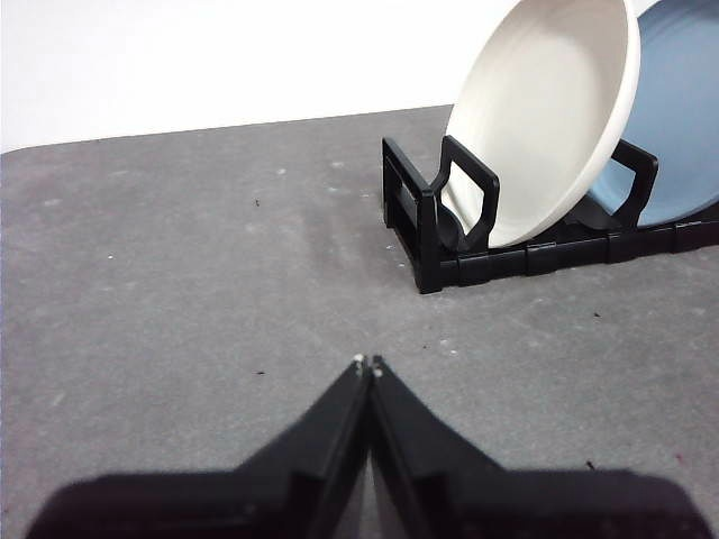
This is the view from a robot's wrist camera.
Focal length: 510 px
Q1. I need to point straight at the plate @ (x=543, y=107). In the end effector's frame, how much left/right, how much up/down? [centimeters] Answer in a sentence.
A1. The gripper should go 13.2cm right and 5.2cm up.

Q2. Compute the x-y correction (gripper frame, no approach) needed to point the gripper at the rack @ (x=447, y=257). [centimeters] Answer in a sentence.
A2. Move 5.8cm right and 4.9cm down.

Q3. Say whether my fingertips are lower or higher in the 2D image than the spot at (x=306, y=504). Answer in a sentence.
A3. In the 2D image, the fingertips appear higher than the spot at (x=306, y=504).

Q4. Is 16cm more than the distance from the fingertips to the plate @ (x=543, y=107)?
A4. Nope.

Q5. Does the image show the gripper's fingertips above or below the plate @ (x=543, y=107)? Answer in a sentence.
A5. The gripper's fingertips appear below the plate @ (x=543, y=107) in the image.

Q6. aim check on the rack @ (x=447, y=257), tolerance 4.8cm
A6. Nope.

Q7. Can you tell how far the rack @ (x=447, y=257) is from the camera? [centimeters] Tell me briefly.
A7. Roughly 37.1cm from the viewpoint.

